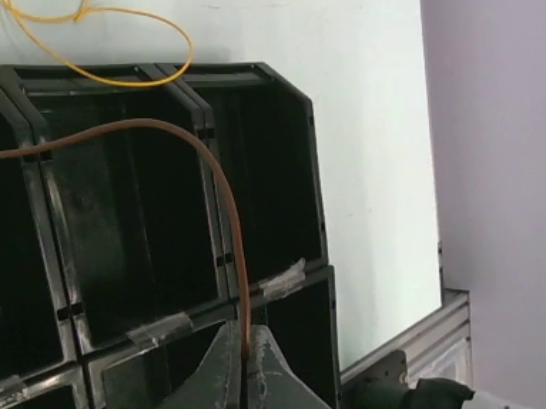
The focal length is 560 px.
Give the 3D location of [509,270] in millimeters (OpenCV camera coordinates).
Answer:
(347, 97, 824)

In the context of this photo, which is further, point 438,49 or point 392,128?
point 438,49

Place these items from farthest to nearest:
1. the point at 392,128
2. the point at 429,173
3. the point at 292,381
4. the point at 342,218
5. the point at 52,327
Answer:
the point at 429,173 → the point at 392,128 → the point at 342,218 → the point at 52,327 → the point at 292,381

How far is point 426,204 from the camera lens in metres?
0.790

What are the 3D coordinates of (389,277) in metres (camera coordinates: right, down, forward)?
(0.150, 0.095, 0.718)

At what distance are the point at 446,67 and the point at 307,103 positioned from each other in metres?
0.442

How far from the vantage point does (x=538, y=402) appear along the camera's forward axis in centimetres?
82.5

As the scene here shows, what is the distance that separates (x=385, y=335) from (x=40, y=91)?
1.723 ft

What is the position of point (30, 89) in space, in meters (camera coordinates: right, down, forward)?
(-0.145, -0.069, 0.335)

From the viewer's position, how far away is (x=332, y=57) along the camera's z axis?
0.629m

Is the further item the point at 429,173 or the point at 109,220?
the point at 429,173

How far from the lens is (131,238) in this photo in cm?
42.8

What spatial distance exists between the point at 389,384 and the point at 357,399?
46mm

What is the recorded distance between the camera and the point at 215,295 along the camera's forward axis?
0.393m

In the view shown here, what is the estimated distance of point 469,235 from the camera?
0.853m

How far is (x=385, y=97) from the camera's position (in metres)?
0.709

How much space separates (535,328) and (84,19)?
729mm

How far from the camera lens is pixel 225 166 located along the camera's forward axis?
504 millimetres

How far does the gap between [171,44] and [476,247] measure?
22.84 inches

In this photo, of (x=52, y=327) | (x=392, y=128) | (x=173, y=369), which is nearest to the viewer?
(x=52, y=327)

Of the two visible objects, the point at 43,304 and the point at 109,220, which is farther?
the point at 109,220

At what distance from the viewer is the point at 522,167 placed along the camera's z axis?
792 mm

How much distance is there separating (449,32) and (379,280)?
37.9 centimetres
